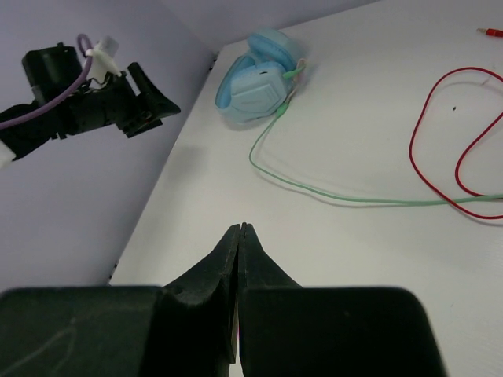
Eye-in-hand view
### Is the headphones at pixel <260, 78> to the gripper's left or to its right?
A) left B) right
B

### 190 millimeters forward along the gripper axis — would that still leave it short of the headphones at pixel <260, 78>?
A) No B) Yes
B

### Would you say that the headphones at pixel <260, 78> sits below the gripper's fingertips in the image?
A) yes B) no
B

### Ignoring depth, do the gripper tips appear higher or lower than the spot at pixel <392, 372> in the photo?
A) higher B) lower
A

